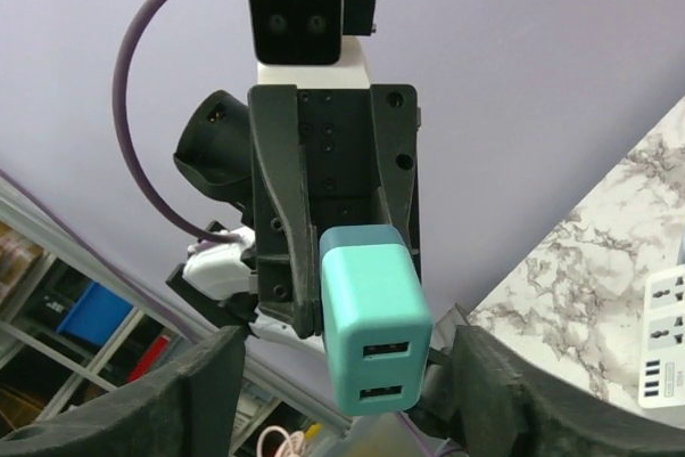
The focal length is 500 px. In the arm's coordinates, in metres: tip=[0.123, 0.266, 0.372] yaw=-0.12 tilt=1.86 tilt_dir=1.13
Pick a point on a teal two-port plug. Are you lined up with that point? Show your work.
Teal two-port plug: pixel (378, 320)
Going straight down, the gripper lands at: (350, 334)
Offset right in the image: about 0.017 m
Offset up in the image: about -0.018 m (measured in the arm's xy plane; from this camera angle, the point appears above the landing spot)
Image right, in the arm's axes = (cos(yaw), sin(yaw)) = (cos(-0.12), sin(-0.12)) = (0.993, -0.120)
Image up, in the arm's axes = (-sin(yaw), cos(yaw)) = (0.120, 0.993)
Move = offset right * image right + offset up * image up = 0.017 * (0.993, -0.120) + (-0.018) * (0.120, 0.993) = (0.015, -0.020) m
New position = tip + move = (0.123, 0.266) + (0.015, -0.020) = (0.138, 0.246) m
Distance to move = sqrt(0.015^2 + (-0.020)^2) = 0.025 m
Lined up (within 0.02 m)? 0.025 >= 0.02, so no
